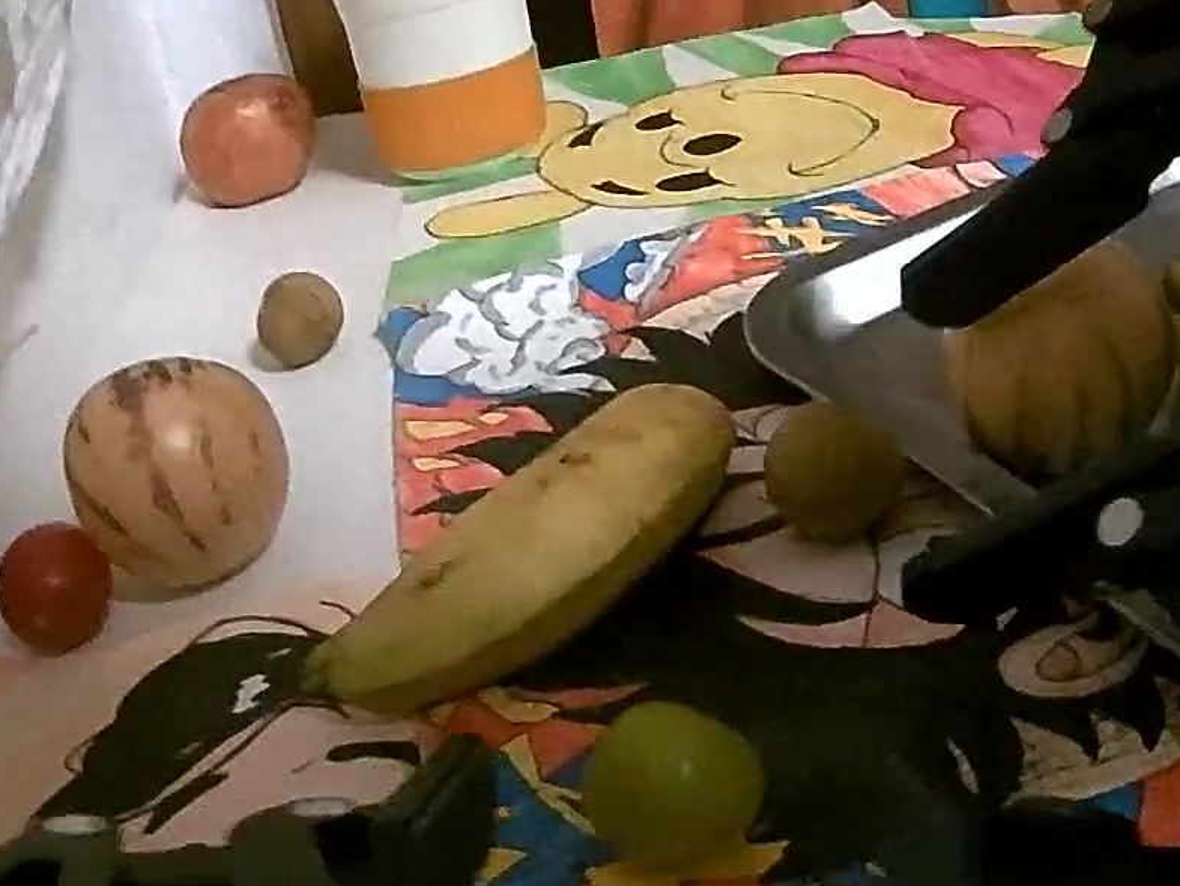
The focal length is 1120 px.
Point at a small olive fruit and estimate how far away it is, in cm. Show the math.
Pixel: (833, 468)
Edge pixels: (772, 438), (887, 516)
Size in the image = sqrt((887 - 772)^2 + (516 - 438)^2) = 139 px
Actual size: about 2.8 cm
Distance = focal length * actual size / size in the image = 1120 * 2.8 / 139 = 22.6 cm
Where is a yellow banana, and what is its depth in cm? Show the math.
Pixel: (532, 551)
Edge pixels: (478, 499), (583, 631)
Size in the image = sqrt((583 - 478)^2 + (631 - 499)^2) = 169 px
Actual size: about 3.0 cm
Distance = focal length * actual size / size in the image = 1120 * 3.0 / 169 = 19.9 cm
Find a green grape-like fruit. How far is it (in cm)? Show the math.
Pixel: (675, 784)
Edge pixels: (588, 766), (756, 820)
Size in the image = sqrt((756 - 588)^2 + (820 - 766)^2) = 176 px
Actual size: about 2.7 cm
Distance = focal length * actual size / size in the image = 1120 * 2.7 / 176 = 17.2 cm
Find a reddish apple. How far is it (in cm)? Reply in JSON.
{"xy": [247, 137], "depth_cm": 45.8}
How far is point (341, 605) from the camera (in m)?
0.231
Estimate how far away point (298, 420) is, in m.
0.305
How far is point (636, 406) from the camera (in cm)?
22.5
